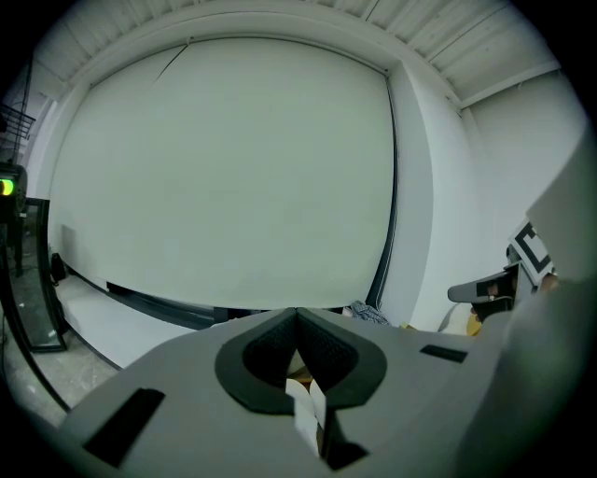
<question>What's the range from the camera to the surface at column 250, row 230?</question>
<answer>565 mm</answer>
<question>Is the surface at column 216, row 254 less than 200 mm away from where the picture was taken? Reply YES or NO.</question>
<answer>NO</answer>
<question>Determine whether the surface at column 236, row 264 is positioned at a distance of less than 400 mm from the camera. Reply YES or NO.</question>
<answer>NO</answer>
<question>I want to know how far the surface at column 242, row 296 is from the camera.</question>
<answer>595 mm</answer>
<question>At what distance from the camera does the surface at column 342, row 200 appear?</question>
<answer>644 mm</answer>
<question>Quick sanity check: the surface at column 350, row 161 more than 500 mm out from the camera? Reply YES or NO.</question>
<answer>YES</answer>
